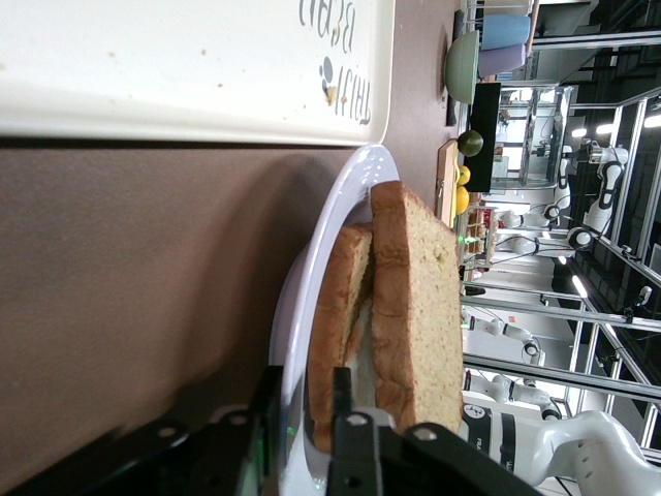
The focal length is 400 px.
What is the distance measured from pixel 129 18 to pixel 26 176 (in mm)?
49

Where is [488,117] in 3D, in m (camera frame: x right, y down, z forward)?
(0.636, -0.557, 1.643)

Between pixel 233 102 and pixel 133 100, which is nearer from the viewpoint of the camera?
pixel 133 100

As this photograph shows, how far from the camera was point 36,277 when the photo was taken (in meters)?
0.09

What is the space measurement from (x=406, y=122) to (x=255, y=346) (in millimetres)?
367

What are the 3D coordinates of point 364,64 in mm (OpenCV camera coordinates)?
(22, -135, 286)

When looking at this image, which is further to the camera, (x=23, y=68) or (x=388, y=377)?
(x=388, y=377)

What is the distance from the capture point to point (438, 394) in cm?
22.5

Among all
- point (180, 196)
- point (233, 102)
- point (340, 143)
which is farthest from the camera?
point (340, 143)

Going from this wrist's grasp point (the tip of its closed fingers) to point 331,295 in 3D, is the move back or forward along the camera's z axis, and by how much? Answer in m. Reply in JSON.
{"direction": "forward", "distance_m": 0.038}

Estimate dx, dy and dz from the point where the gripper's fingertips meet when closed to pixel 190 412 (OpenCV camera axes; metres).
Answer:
(-0.040, -0.006, -0.026)

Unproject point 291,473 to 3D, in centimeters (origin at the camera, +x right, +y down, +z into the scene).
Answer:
(-1.6, 8.2, 14.7)

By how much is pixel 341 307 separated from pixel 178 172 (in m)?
0.11

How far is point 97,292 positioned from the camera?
3.93 inches

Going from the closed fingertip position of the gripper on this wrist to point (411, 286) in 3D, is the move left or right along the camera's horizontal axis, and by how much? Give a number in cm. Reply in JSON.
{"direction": "right", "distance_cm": 5.0}

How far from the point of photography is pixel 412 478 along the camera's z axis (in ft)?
0.35

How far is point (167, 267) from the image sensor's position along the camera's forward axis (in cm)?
12.2

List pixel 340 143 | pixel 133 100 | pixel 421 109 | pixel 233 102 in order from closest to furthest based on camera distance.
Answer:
pixel 133 100
pixel 233 102
pixel 340 143
pixel 421 109

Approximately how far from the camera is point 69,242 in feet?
0.30

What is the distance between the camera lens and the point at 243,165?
15.6 centimetres

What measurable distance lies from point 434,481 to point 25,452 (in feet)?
0.31

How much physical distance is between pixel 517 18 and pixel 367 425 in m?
1.10

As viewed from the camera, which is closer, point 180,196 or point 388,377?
point 180,196

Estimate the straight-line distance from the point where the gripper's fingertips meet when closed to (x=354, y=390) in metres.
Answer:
0.06

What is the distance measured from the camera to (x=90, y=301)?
98 millimetres

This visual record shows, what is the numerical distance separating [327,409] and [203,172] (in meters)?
0.14

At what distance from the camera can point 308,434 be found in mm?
211
